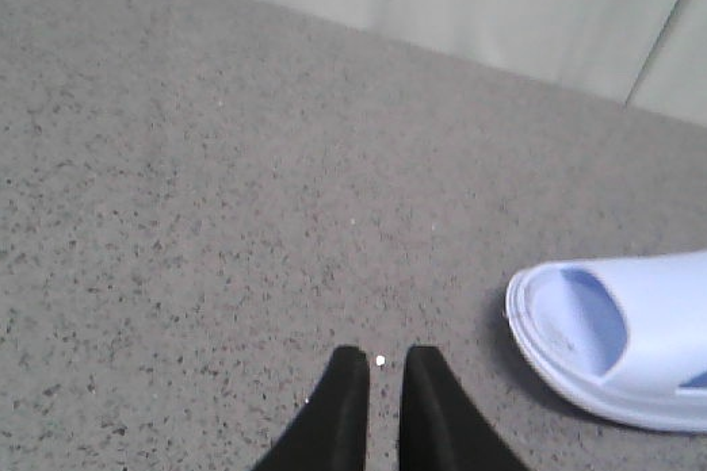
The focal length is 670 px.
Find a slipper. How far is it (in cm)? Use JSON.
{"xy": [657, 343], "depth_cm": 30.1}
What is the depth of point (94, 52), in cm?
44.4
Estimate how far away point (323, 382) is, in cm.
9.7
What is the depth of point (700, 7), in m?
0.591
